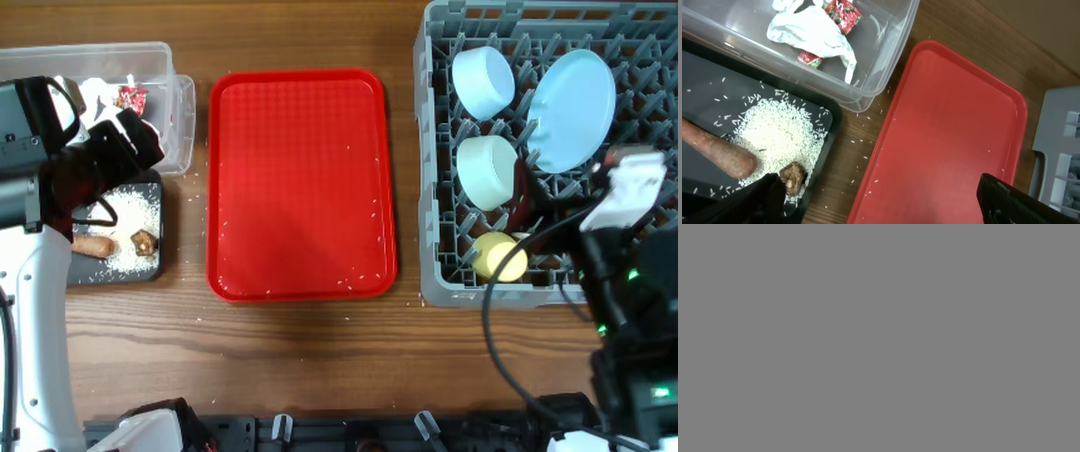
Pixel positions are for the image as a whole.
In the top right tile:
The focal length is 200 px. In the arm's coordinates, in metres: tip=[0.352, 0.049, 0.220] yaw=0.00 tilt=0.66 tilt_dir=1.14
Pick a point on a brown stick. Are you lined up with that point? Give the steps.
Brown stick: pixel (713, 149)
Where the gripper would land, going straight down: (834, 152)
Error right in the image ≈ -0.150 m
Error up in the image ≈ 0.006 m
Image right, in the arm's axes = (cos(yaw), sin(yaw)) = (cos(0.00), sin(0.00)) = (1.000, 0.000)
Image up, in the arm's axes = (-sin(yaw), cos(yaw)) = (0.000, 1.000)
Move = error right × image right + error up × image up = -0.150 × (1.000, 0.000) + 0.006 × (0.000, 1.000) = (-0.150, 0.006) m
Goal = tip + move = (0.352, 0.049) + (-0.150, 0.006) = (0.202, 0.055) m
Length of the move = √((-0.150)² + 0.006²) = 0.150 m
Lined up (within 0.02 m)? 0.150 ≥ 0.02, so no
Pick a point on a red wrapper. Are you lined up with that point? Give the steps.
Red wrapper: pixel (842, 14)
Where the gripper would land, going straight down: (834, 152)
Error right in the image ≈ 0.001 m
Error up in the image ≈ 0.210 m
Image right, in the arm's axes = (cos(yaw), sin(yaw)) = (cos(0.00), sin(0.00)) = (1.000, 0.000)
Image up, in the arm's axes = (-sin(yaw), cos(yaw)) = (0.000, 1.000)
Move = error right × image right + error up × image up = 0.001 × (1.000, 0.000) + 0.210 × (0.000, 1.000) = (0.001, 0.210) m
Goal = tip + move = (0.352, 0.049) + (0.001, 0.210) = (0.353, 0.259) m
Length of the move = √(0.001² + 0.210²) = 0.210 m
Lined up (within 0.02 m)? 0.210 ≥ 0.02, so no
